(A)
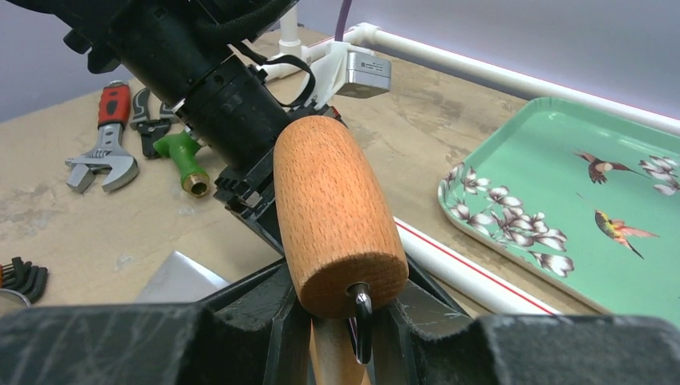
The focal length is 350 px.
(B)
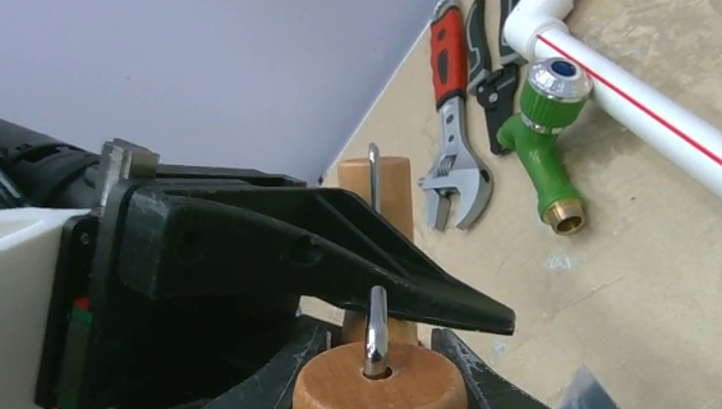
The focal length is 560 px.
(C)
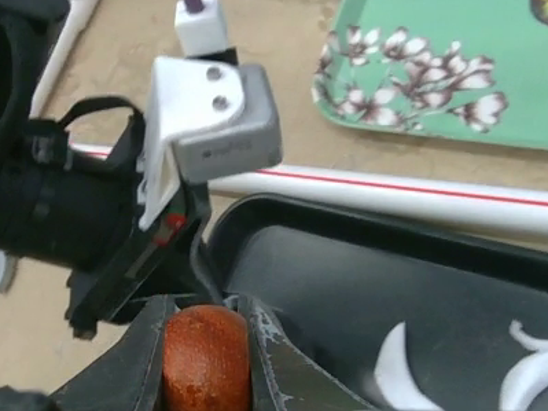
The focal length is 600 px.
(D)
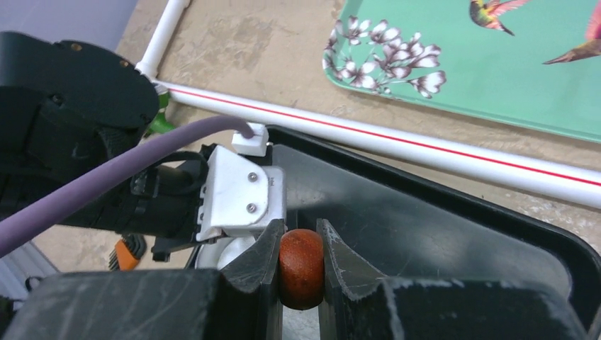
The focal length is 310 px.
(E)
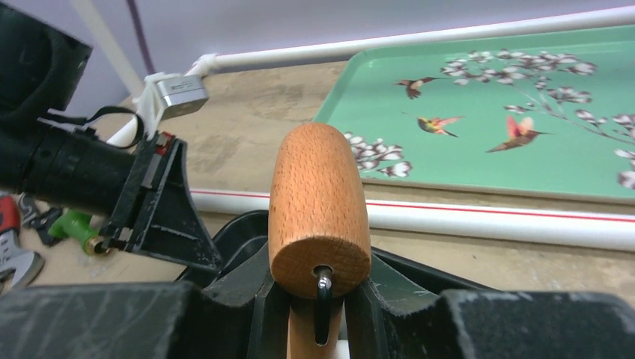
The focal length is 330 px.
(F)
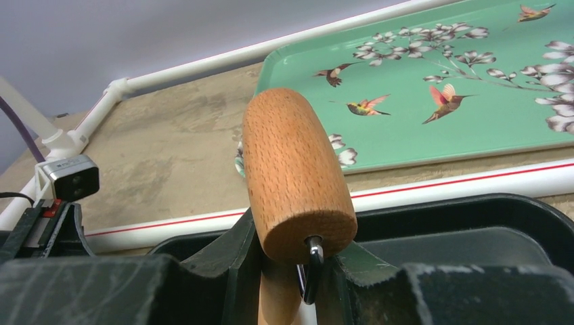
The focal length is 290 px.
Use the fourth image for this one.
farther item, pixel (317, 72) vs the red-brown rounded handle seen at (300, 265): Pixel (317, 72).
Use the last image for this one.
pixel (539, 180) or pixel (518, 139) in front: Pixel (539, 180).
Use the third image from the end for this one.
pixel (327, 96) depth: 35.7 cm.
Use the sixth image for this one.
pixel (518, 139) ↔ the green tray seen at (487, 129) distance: 2.6 cm.
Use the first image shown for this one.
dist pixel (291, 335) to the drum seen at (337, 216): 2.9 cm.
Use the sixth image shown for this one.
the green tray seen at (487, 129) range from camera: 28.1 cm.
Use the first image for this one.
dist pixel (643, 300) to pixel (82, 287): 44.7 cm.
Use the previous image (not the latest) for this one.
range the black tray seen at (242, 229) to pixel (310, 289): 24.2 cm.
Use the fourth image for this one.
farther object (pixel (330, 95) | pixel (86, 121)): Pixel (330, 95).
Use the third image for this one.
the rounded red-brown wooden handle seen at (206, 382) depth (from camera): 10.7 cm.
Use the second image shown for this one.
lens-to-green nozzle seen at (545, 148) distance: 35.0 cm.
